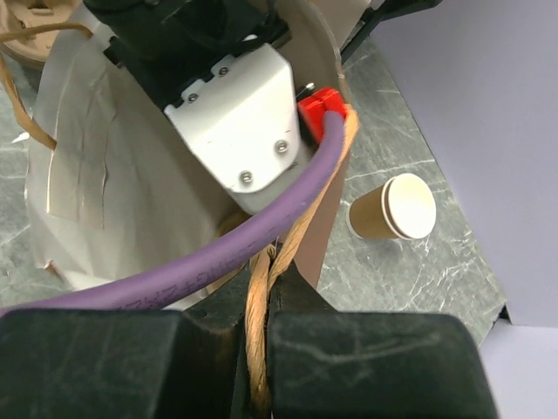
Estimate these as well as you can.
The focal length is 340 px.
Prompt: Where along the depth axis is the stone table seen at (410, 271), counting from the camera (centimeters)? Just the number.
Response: 57.3

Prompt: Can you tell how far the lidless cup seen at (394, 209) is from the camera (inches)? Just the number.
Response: 17.3

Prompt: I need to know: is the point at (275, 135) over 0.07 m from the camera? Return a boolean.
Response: True

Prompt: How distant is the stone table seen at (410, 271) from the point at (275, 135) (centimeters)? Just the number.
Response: 49.7

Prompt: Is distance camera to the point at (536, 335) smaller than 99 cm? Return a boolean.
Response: True

